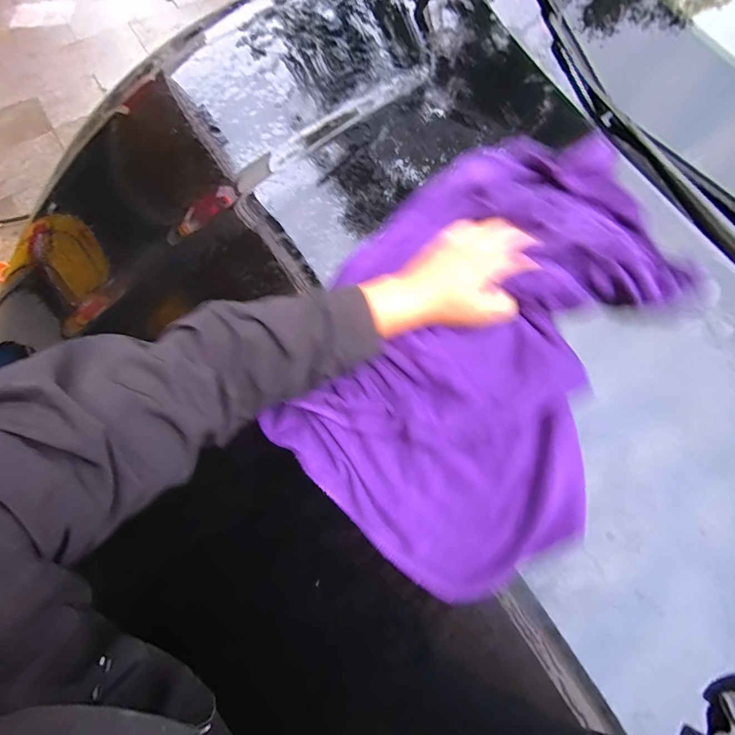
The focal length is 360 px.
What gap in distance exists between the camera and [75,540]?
0.700ft

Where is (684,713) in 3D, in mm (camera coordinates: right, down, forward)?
(301, 329, 344)

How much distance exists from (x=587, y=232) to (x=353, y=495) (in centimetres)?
40.3

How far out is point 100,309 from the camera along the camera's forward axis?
518mm

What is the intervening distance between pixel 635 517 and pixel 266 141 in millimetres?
702

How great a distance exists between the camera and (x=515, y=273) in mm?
411

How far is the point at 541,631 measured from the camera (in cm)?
36.0

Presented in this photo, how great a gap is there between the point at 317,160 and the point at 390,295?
11.65 inches

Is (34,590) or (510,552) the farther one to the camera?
(510,552)

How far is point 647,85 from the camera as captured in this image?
172.1 cm

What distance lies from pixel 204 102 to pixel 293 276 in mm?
371

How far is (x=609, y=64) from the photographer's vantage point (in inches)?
66.19

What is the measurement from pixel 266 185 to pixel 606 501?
60.0cm

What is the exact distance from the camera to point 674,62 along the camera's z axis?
1.643 m

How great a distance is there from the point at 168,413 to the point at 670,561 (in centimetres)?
49.2

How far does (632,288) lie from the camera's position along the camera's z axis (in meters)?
0.414

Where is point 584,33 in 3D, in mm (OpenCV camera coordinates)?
(945, -1457, 1578)

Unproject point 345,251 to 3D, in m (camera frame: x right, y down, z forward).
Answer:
(-0.030, -0.160, 0.498)

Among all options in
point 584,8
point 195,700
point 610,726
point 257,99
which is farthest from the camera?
point 584,8

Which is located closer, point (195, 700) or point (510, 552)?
point (195, 700)

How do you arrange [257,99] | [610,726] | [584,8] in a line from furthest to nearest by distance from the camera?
[584,8] > [257,99] > [610,726]

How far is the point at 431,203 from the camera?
1.456 ft

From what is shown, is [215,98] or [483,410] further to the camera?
[215,98]
